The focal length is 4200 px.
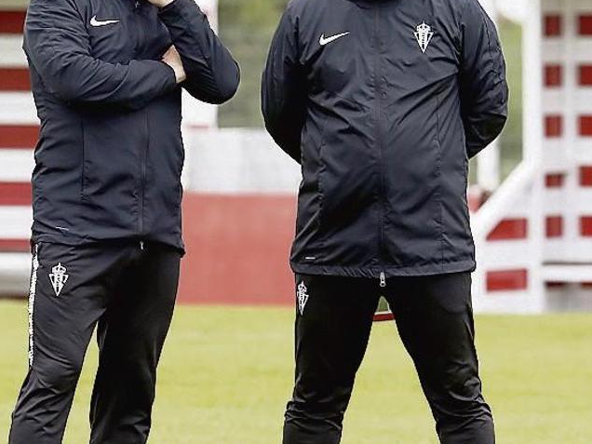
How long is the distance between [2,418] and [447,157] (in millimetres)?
7057

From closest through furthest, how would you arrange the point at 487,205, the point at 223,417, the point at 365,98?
the point at 365,98 → the point at 223,417 → the point at 487,205

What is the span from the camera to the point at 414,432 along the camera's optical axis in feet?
61.5

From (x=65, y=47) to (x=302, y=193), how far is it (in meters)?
0.86

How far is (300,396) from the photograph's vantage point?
13289 mm

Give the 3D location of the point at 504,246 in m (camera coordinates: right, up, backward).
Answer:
(1.61, -0.19, -32.48)

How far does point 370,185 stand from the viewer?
12604mm

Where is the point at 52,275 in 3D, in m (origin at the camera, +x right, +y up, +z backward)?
(-0.75, -0.16, -12.96)

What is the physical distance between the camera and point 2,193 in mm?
34200

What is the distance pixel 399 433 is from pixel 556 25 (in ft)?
50.2

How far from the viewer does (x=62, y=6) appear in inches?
511

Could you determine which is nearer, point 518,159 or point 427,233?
point 427,233

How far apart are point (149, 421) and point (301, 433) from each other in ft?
2.16

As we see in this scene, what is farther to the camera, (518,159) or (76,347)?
(518,159)

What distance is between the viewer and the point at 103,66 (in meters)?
12.9

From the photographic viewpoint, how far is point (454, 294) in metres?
12.8

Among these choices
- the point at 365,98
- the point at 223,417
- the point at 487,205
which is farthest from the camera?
the point at 487,205

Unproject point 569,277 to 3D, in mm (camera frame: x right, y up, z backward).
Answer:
(2157, -441, -33144)

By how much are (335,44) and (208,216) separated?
19.4m

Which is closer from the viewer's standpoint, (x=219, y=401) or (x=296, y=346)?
(x=296, y=346)

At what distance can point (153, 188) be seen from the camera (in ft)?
42.8

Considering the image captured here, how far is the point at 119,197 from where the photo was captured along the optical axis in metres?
12.9

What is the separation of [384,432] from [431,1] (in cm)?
613
